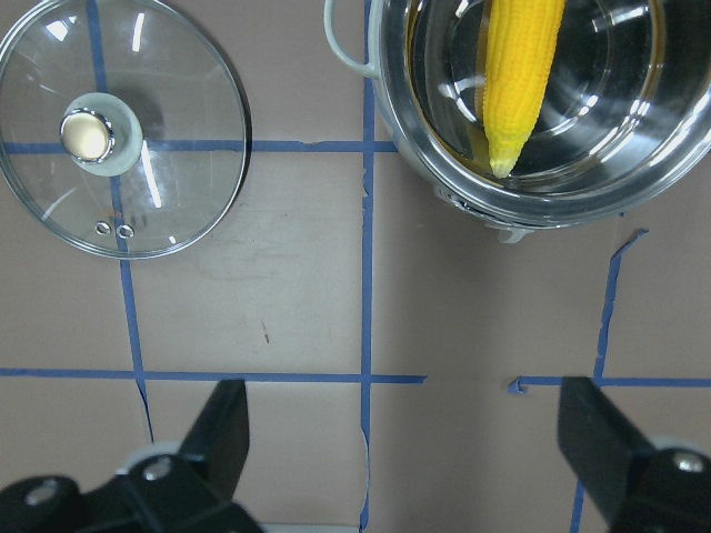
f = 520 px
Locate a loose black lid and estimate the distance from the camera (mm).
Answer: I don't see any loose black lid in this image.
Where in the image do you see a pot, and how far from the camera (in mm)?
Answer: [533, 217], 353 millimetres
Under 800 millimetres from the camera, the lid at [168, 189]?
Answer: Yes
